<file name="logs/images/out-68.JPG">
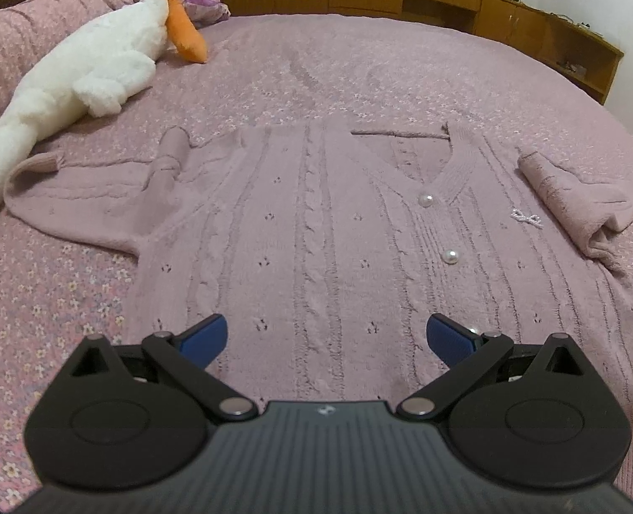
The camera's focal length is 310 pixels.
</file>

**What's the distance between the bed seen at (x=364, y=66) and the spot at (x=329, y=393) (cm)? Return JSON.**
{"result_cm": 59.6}

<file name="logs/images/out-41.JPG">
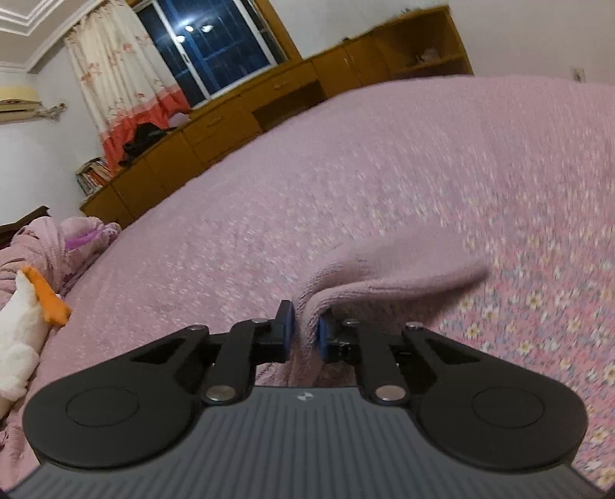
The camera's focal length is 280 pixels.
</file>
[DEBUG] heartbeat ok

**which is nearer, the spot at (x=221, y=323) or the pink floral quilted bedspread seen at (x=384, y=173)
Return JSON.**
{"result": "spot at (x=221, y=323)"}

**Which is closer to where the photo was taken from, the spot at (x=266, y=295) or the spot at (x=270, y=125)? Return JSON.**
{"result": "spot at (x=266, y=295)"}

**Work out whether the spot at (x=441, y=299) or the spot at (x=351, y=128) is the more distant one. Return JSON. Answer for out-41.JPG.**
{"result": "spot at (x=351, y=128)"}

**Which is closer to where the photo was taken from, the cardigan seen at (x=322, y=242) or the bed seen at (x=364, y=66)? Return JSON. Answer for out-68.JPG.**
{"result": "cardigan"}

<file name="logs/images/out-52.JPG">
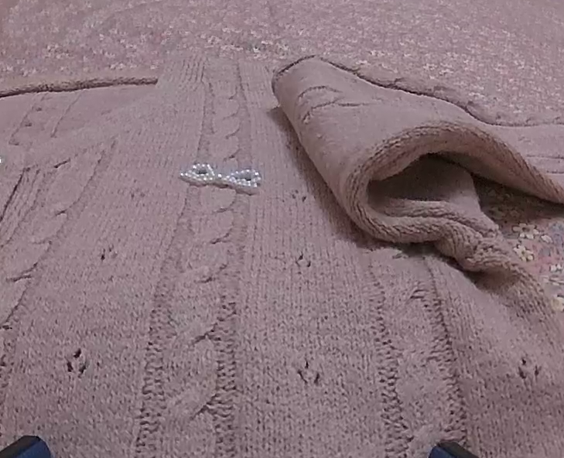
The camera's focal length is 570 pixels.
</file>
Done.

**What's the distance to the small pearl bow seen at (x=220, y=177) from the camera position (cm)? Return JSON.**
{"result_cm": 24.4}

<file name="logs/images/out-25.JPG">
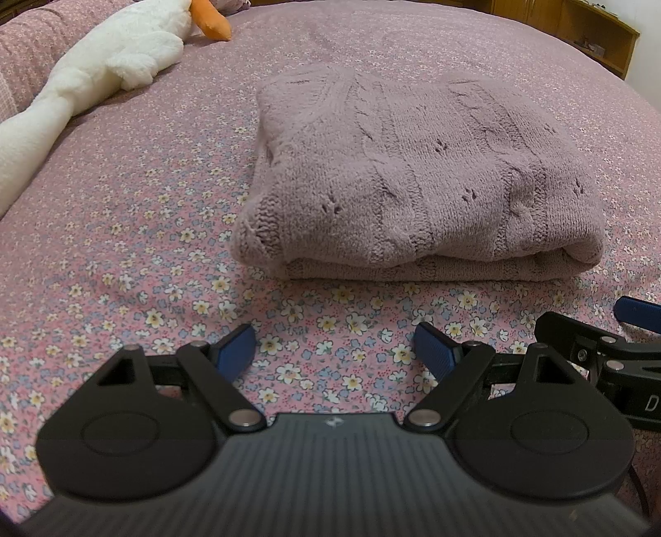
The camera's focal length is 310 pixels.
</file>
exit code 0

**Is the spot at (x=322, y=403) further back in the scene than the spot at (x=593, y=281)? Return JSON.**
{"result": false}

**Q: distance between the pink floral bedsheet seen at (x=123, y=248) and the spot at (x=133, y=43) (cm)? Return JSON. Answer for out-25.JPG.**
{"result_cm": 51.7}

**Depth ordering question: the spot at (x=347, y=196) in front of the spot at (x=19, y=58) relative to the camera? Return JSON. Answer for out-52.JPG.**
{"result": true}

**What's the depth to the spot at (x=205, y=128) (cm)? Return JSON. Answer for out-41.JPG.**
{"result_cm": 197.4}

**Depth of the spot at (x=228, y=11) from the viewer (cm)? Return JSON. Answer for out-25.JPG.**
{"result_cm": 101.0}

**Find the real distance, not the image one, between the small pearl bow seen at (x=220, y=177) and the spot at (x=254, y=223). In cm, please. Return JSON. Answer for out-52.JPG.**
{"result_cm": 3.9}

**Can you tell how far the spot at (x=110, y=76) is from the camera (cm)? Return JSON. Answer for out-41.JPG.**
{"result_cm": 178.2}

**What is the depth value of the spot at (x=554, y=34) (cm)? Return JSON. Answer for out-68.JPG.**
{"result_cm": 128.3}

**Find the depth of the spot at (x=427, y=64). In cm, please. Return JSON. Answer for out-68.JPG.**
{"result_cm": 58.9}

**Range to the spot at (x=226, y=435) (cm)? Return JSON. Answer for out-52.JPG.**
{"result_cm": 13.5}

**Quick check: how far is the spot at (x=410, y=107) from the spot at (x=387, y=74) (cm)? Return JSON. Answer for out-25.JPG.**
{"result_cm": 22.0}

